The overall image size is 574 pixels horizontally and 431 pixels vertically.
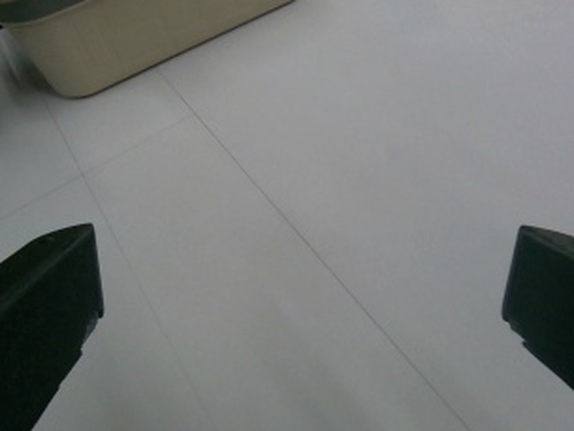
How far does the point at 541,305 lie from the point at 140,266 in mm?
205

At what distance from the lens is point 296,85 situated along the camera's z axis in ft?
1.019

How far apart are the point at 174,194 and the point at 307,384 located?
0.142 m

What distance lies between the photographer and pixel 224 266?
0.232 meters

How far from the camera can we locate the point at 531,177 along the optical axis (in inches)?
9.81

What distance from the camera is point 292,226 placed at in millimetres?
243

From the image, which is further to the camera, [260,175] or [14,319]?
[260,175]

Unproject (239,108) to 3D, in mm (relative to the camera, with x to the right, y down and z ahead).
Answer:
(-35, -80, 302)

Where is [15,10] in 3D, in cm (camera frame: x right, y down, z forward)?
(-17.3, -13.1, 24.8)

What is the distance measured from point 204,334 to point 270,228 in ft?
0.233

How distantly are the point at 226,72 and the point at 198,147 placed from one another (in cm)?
8.1

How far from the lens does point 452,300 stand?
213 millimetres

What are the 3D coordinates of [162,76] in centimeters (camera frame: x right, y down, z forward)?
(-10.2, -11.5, 33.0)

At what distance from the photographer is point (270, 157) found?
27.4 centimetres

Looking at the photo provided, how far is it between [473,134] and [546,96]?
63mm

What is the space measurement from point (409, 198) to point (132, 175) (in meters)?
0.181

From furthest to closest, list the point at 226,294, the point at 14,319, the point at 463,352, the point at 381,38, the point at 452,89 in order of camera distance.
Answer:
the point at 381,38
the point at 452,89
the point at 226,294
the point at 463,352
the point at 14,319

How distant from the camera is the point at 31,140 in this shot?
0.302 meters

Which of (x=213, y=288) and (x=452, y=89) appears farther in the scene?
(x=452, y=89)

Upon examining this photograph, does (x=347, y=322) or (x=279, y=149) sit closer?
(x=347, y=322)

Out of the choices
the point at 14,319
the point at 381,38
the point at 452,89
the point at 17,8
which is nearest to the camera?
the point at 14,319

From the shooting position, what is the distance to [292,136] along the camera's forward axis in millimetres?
282

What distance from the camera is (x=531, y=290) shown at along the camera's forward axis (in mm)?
85
